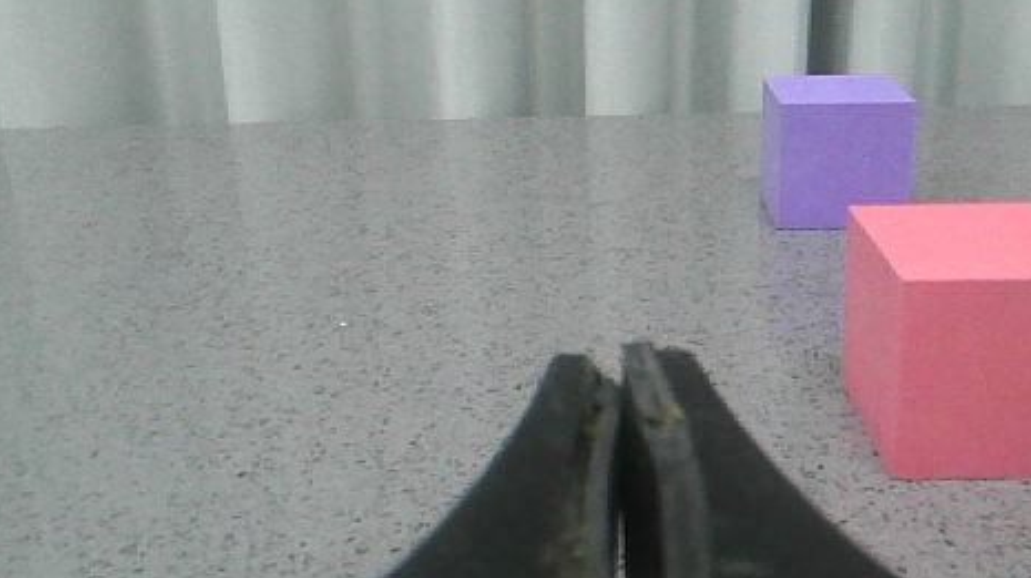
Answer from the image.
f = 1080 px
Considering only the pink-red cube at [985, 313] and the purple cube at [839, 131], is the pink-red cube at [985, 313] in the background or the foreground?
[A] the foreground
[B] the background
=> [A] the foreground
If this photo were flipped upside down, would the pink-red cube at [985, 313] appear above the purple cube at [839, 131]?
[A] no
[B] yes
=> [B] yes
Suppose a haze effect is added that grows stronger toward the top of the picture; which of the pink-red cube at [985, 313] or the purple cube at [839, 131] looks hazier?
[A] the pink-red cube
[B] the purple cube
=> [B] the purple cube
